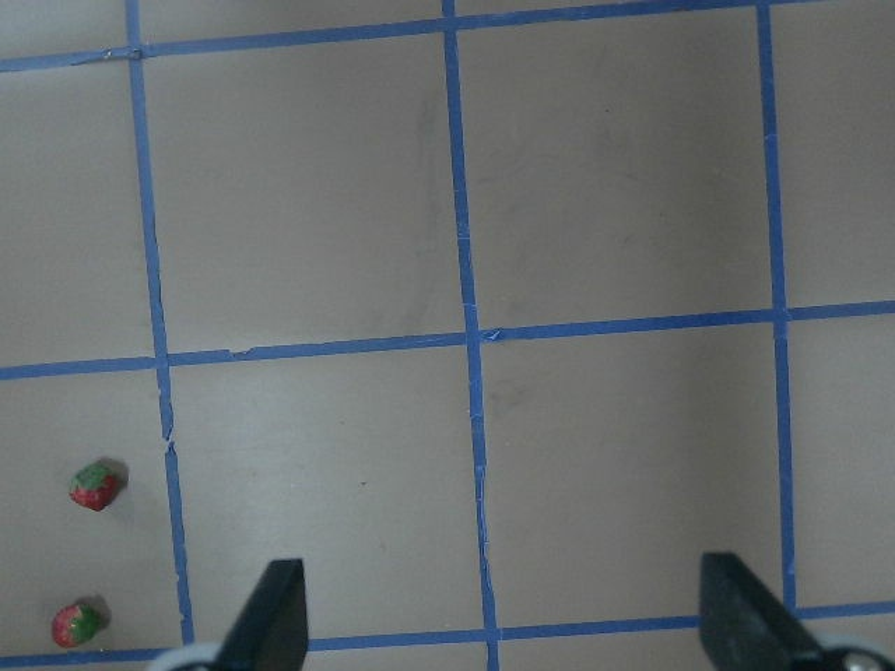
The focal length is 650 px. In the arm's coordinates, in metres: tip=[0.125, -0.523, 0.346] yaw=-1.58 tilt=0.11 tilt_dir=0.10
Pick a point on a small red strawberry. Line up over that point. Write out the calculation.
Small red strawberry: at (94, 485)
Spot straight below the gripper: (476, 413)
Gap right in the picture ~ -0.293 m
Gap up in the picture ~ -0.049 m
Picture right, in the arm's axes = (cos(yaw), sin(yaw)) = (cos(-1.58), sin(-1.58)) = (-0.009, -1.000)
Picture up, in the arm's axes = (-sin(yaw), cos(yaw)) = (1.000, -0.009)
Move = gap right * picture right + gap up * picture up = -0.293 * (-0.009, -1.000) + (-0.049) * (1.000, -0.009) = (-0.046, 0.293) m
Goal = tip + move = (0.125, -0.523) + (-0.046, 0.293) = (0.079, -0.230) m
Length of the move = sqrt((-0.046)**2 + 0.293**2) = 0.297 m
Lined up already (within 0.02 m)? 0.297 >= 0.02, so no
